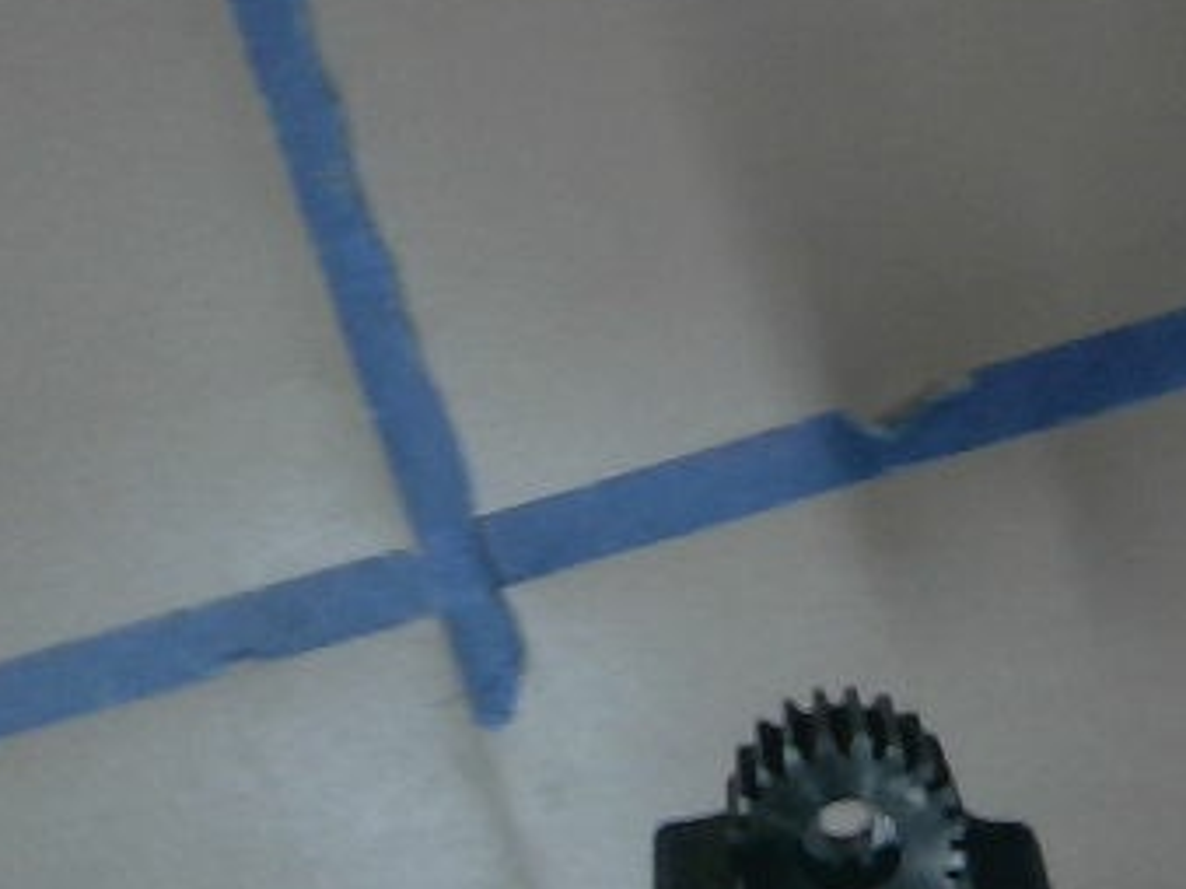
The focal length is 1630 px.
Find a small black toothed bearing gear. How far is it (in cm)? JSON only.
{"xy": [841, 792], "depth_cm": 15.5}
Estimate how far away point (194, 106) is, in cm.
21.2
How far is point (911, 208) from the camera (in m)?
0.208
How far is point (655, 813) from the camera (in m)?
0.219
